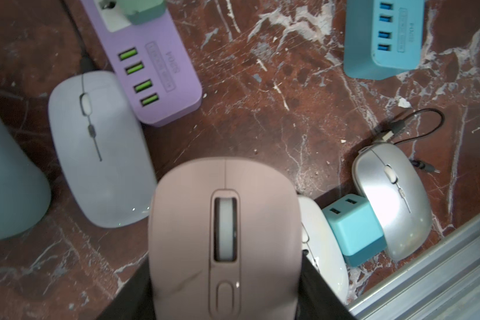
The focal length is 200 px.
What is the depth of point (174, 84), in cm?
13.7
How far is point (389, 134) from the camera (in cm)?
18.7
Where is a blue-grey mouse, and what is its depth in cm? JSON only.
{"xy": [386, 177], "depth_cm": 17.8}
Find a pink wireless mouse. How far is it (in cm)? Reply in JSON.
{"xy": [203, 265], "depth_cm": 6.4}
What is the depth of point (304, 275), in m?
0.07
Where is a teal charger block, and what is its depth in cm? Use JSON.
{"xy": [351, 217], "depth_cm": 17.0}
